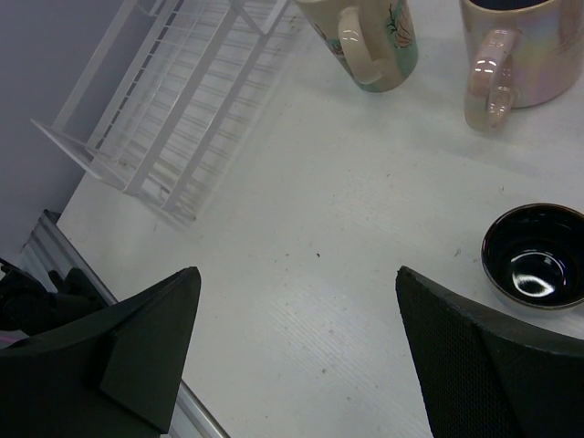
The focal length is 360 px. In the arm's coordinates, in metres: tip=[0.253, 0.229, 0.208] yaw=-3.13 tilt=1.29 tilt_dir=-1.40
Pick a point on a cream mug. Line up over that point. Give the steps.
Cream mug: pixel (524, 43)
Going straight down, the gripper lands at: (411, 316)
Gap right in the image ≈ 0.117 m
Gap up in the image ≈ 0.162 m
Image right, in the arm's axes = (cos(yaw), sin(yaw)) = (cos(-3.13), sin(-3.13)) = (-1.000, -0.012)
Image up, in the arm's axes = (-sin(yaw), cos(yaw)) = (0.012, -1.000)
Move = gap right × image right + gap up × image up = 0.117 × (-1.000, -0.012) + 0.162 × (0.012, -1.000) = (-0.115, -0.163) m
Target = tip + move = (0.253, 0.229) + (-0.115, -0.163) = (0.138, 0.066) m
Distance to move = √((-0.115)² + (-0.163)²) = 0.199 m
Lined up before the move (within 0.02 m)? 0.199 ≥ 0.02, so no
